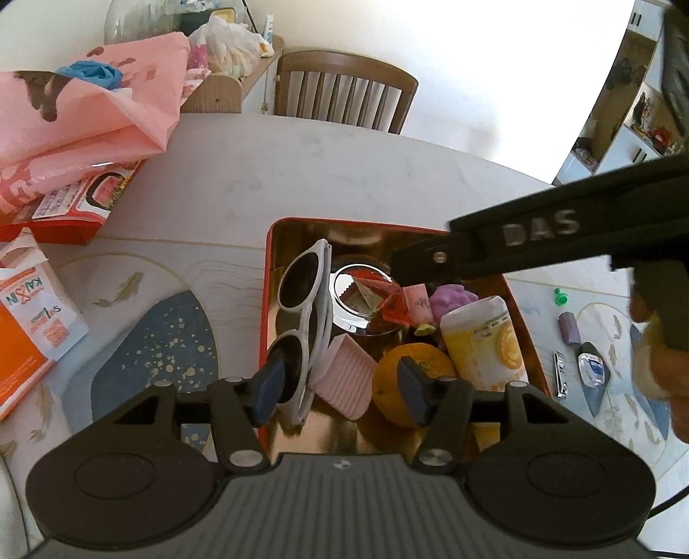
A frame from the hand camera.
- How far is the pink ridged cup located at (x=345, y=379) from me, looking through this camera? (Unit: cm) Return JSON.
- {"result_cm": 19.5}
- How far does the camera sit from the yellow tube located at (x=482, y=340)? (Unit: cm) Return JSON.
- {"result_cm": 17.2}
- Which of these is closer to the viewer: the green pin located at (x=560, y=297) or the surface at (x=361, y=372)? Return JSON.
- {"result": "surface at (x=361, y=372)"}
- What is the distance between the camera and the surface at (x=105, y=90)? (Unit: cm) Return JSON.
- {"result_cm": 14.0}
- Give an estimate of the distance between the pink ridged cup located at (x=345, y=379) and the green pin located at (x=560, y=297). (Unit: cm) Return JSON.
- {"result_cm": 29.5}
